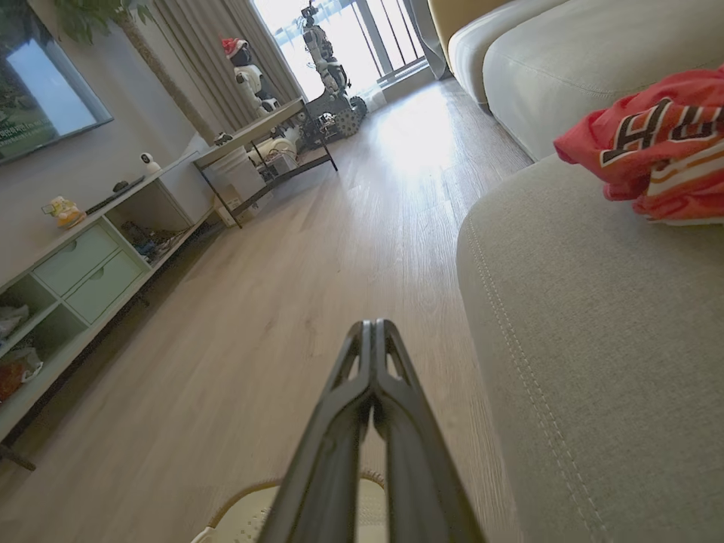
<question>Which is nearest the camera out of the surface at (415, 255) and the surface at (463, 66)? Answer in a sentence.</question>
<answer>Checking the surface at (415, 255) against the surface at (463, 66), the one with less depth is the surface at (415, 255).</answer>
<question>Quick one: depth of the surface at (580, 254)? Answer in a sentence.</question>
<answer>The camera sees the surface at (580, 254) at a depth of 28.7 centimeters.</answer>
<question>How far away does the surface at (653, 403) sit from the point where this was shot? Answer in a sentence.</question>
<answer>The distance between the camera and the surface at (653, 403) comes out to 18.6 centimeters.</answer>
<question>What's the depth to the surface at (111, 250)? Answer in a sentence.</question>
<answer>From the lens, the surface at (111, 250) is about 176.5 centimeters away.</answer>
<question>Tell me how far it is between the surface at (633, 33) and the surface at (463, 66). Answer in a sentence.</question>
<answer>The surface at (633, 33) and the surface at (463, 66) sit about 130.0 centimeters from each other.</answer>
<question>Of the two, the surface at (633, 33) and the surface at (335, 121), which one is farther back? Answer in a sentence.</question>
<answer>Of the surface at (633, 33) and the surface at (335, 121), the one with the larger depth is the surface at (335, 121).</answer>
